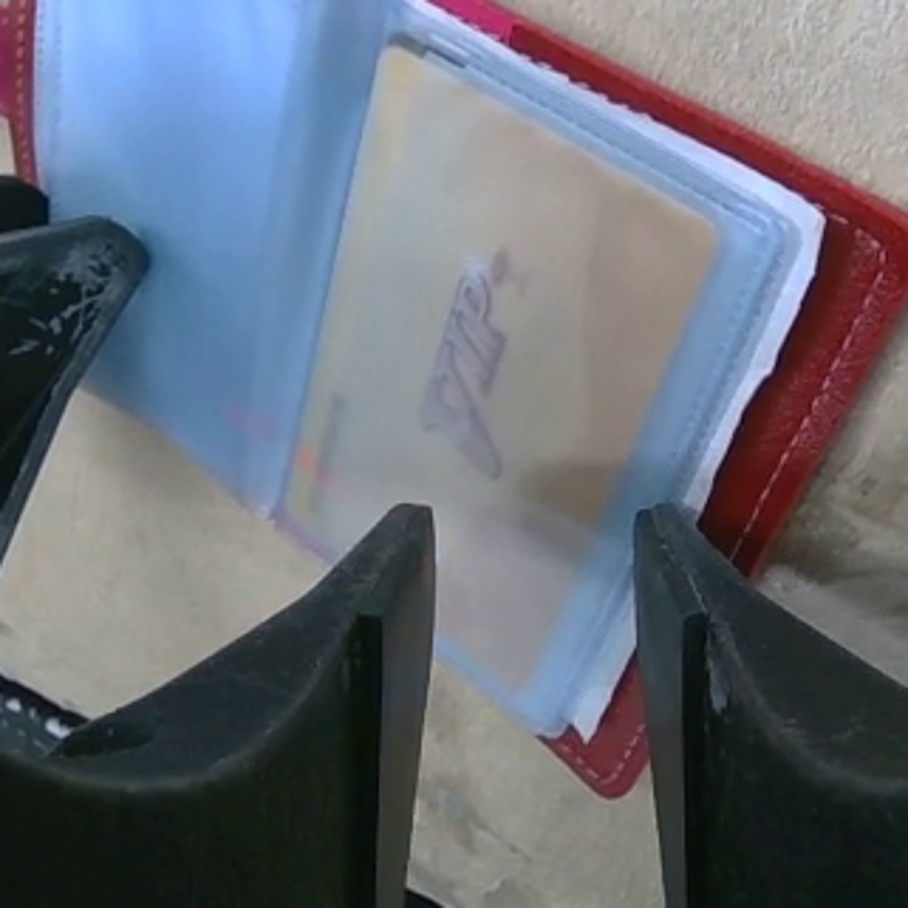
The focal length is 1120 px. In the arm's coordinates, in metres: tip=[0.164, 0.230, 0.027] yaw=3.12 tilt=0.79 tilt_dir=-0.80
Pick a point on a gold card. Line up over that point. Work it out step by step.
Gold card: pixel (513, 289)
Going straight down, the gripper lands at: (576, 500)
Gap right in the picture: about -0.011 m
Gap up in the picture: about 0.029 m
Picture right, in the arm's axes = (cos(yaw), sin(yaw)) = (cos(3.12), sin(3.12)) = (-1.000, 0.022)
Picture up, in the arm's axes = (-sin(yaw), cos(yaw)) = (-0.022, -1.000)
Move = gap right * picture right + gap up * picture up = -0.011 * (-1.000, 0.022) + 0.029 * (-0.022, -1.000) = (0.010, -0.029) m
Target = tip + move = (0.164, 0.230) + (0.010, -0.029) = (0.174, 0.201) m
Length of the move = sqrt(0.010^2 + (-0.029)^2) = 0.031 m
Lined up before the move (within 0.02 m)? 0.031 >= 0.02, so no
